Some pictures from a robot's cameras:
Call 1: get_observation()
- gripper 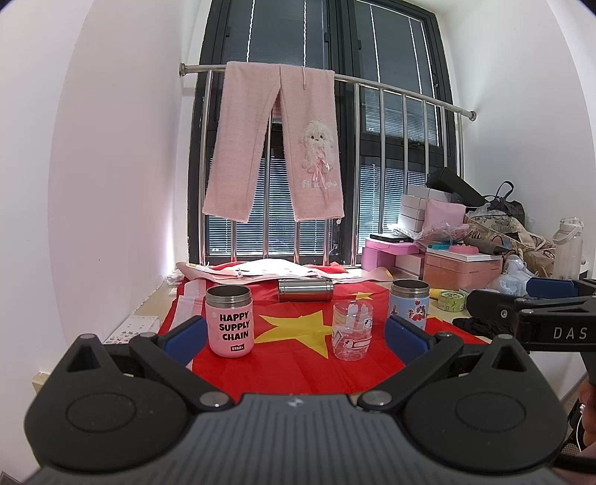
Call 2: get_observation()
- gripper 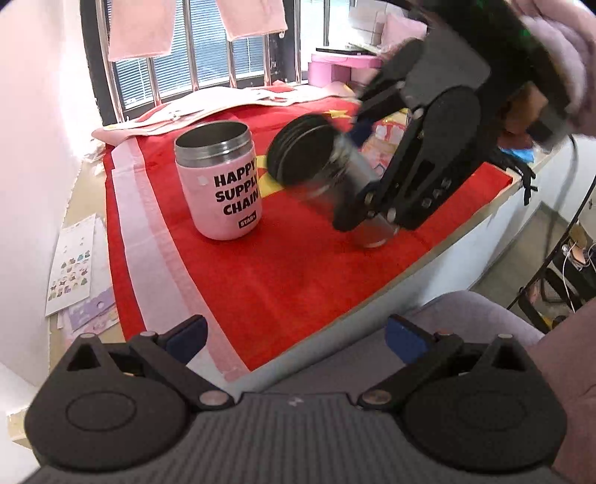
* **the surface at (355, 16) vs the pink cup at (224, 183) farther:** the surface at (355, 16)
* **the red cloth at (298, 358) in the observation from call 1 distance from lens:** 45.1 centimeters
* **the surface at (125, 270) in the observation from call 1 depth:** 57.4 centimeters
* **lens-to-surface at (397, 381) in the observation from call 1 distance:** 6.7 centimeters
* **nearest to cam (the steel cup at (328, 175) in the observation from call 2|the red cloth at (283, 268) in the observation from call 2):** the steel cup
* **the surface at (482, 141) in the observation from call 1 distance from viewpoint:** 120.4 centimeters
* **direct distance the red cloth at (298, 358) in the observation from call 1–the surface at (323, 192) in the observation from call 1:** 72.7 centimeters
